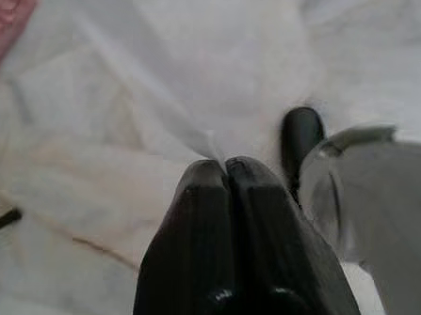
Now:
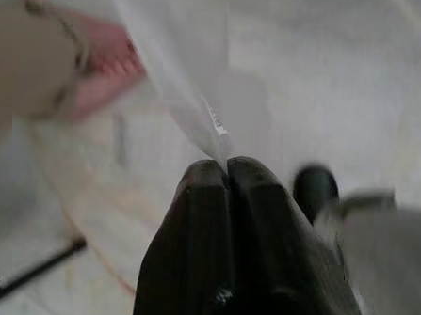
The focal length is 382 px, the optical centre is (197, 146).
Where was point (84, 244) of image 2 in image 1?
[20, 215]
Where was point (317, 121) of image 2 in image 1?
[182, 16]
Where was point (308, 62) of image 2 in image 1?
out of view
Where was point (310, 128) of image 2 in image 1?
[177, 25]
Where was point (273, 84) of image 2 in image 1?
out of view
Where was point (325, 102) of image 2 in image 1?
out of view
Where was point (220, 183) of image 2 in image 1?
on the gripper
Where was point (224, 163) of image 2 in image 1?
on the gripper
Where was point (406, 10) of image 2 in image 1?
out of view
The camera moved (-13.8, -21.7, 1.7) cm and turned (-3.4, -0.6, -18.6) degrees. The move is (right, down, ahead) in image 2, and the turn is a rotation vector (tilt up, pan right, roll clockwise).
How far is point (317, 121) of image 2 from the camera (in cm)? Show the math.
Same point in image 1: (182, 16)
Lens distortion: small
With the camera's turn undone = (182, 16) rotated by (3.4, 0.6, 18.6) degrees = (233, -7)
Shift in y = -7 - 121 = -128 px
Pixels from centre = -7 - 146 = -153 px
Depth = (focal length × move down - pixels from centre × move ahead) / shift = (382 × (-21.7) - (-153) × 1.7) / (-128) = (-8289.4 - (-260.1)) / (-128) = -8029.3 / (-128) = 62.7 cm
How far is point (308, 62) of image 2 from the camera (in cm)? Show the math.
Same point in image 1: out of view, so can't triangulate
Estimated depth ≈ 62.8 cm
